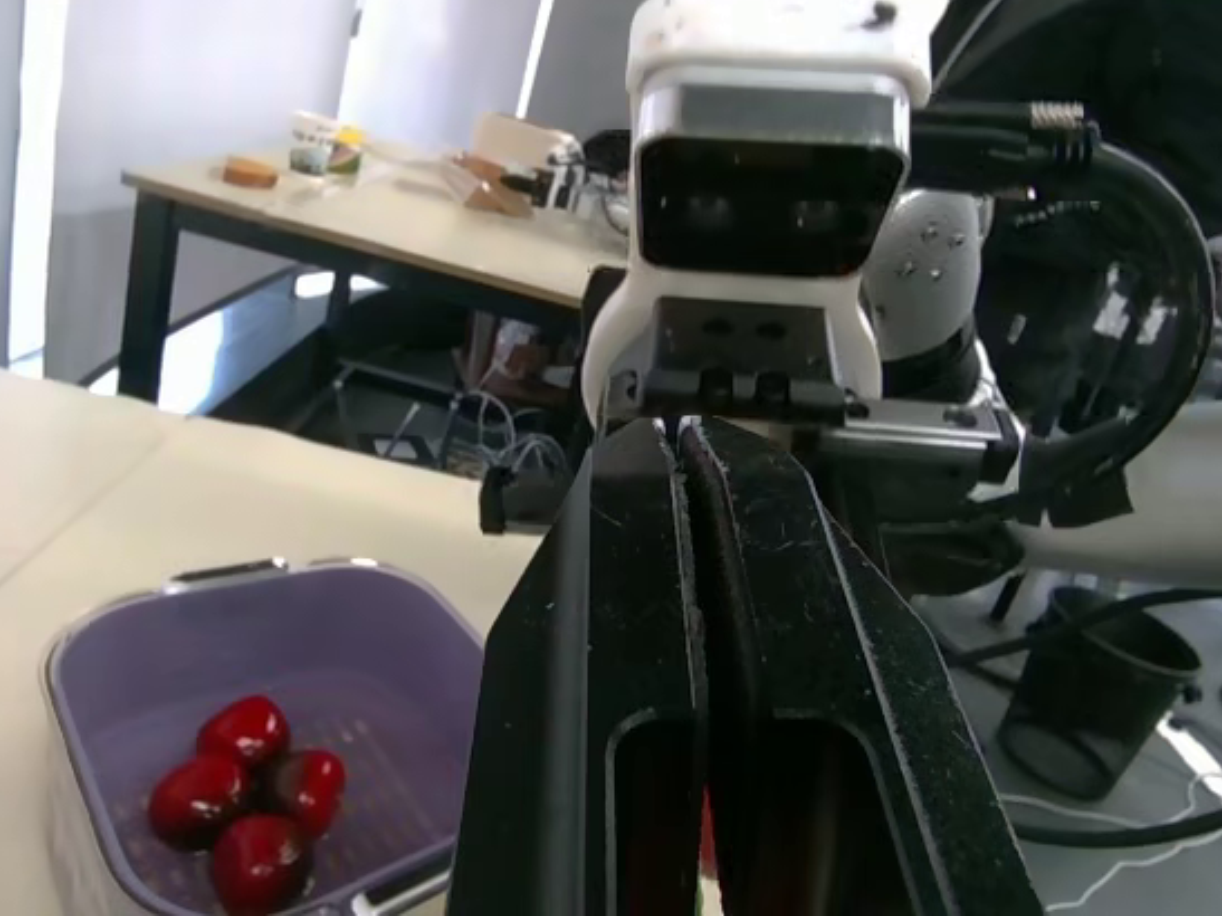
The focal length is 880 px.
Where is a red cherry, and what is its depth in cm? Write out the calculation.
Position in the image: (199, 794)
Opposite edges: (171, 774), (224, 826)
Apparent size = sqrt((224 - 171)^2 + (826 - 774)^2) = 74 px
True size ≈ 2.5 cm
Distance from the camera = focal length * true size / apparent size = 880 * 2.5 / 74 = 29.7 cm
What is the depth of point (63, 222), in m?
1.151
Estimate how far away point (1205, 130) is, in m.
0.862
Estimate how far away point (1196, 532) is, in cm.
28.1
